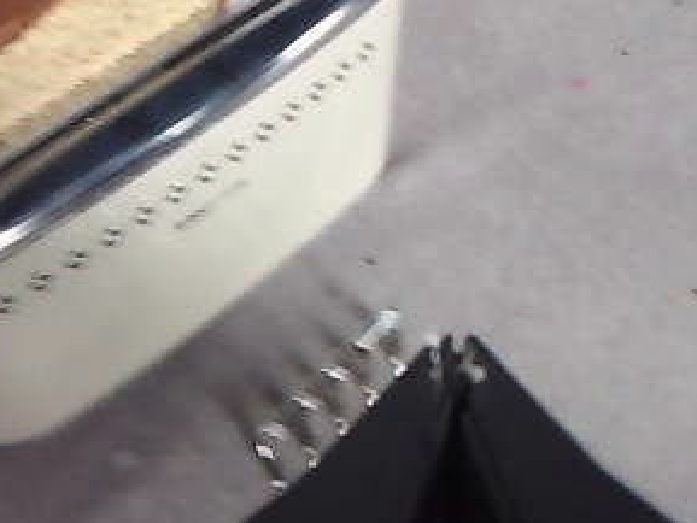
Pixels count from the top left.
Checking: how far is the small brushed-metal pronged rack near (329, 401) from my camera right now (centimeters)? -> 52.3 cm
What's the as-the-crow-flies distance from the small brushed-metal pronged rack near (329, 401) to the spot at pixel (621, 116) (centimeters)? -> 22.4 cm
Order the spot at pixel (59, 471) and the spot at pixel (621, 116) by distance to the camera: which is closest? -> the spot at pixel (59, 471)
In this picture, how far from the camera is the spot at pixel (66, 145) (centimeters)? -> 36.9 cm
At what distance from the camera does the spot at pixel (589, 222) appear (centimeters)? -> 56.1 cm
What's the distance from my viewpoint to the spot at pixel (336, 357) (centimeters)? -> 53.1 cm
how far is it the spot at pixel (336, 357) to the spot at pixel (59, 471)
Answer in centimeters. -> 13.0 cm
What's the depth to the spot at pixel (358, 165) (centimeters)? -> 51.9 cm
